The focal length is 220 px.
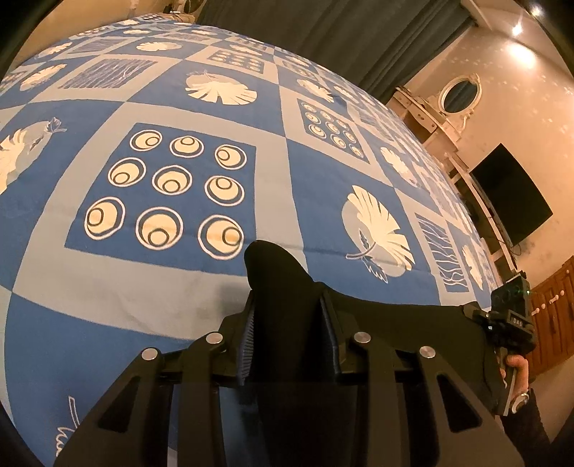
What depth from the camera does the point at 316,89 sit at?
550mm

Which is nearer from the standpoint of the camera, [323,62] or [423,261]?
[423,261]

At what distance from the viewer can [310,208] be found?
0.742 feet

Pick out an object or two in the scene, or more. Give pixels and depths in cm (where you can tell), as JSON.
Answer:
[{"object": "blue patchwork-print bedspread", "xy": [150, 287], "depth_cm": 11.5}, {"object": "nine-ring square", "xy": [161, 194]}]

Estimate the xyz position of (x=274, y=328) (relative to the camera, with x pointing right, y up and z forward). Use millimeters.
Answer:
(-6, -44, 103)

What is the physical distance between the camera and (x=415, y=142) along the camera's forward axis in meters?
0.990

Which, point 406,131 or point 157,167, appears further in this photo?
point 406,131

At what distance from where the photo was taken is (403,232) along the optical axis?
307mm

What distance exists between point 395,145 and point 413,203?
0.329 metres

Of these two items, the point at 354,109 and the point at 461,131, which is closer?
the point at 354,109

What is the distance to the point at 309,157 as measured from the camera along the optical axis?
0.285 metres

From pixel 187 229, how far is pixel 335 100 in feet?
2.120

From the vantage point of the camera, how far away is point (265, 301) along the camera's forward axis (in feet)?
0.365

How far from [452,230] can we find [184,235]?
0.608 m

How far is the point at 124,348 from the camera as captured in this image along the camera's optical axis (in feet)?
0.290

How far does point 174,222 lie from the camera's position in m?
0.148

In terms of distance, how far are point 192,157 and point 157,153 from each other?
0.120 feet

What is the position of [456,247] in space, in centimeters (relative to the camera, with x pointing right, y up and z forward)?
(41.8, -1.7, 42.6)
